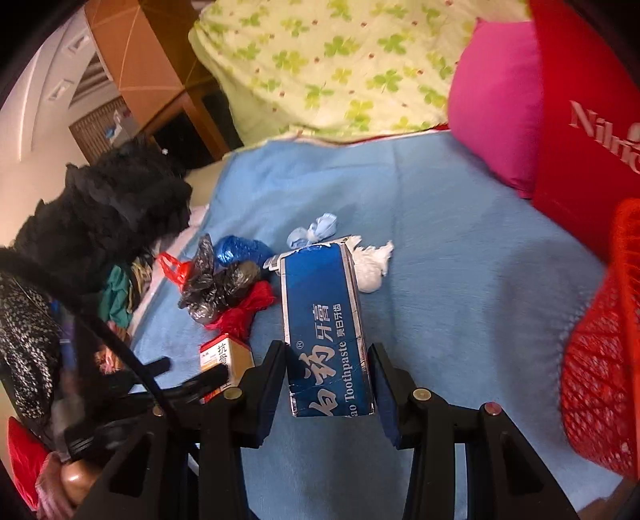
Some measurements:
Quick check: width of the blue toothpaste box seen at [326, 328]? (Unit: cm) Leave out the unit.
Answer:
4.0
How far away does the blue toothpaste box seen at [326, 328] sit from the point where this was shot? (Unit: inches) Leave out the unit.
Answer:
4.7
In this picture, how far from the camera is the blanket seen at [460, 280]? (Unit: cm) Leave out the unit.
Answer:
23.6
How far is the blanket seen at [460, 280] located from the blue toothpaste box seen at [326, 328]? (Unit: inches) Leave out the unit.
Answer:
7.4
